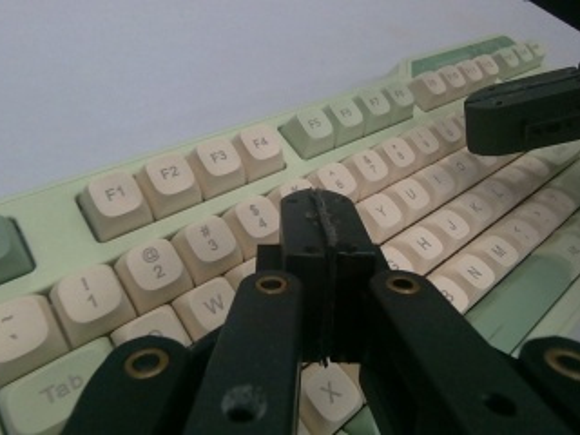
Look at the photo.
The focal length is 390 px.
Looking through the camera, the keyboard at (x=162, y=182) is about 13cm away.
Comparing how far the spot at (x=42, y=140) and the spot at (x=191, y=241) are from the camera, the nearer is the spot at (x=191, y=241).
The spot at (x=158, y=33) appears at a camera distance of 25cm.
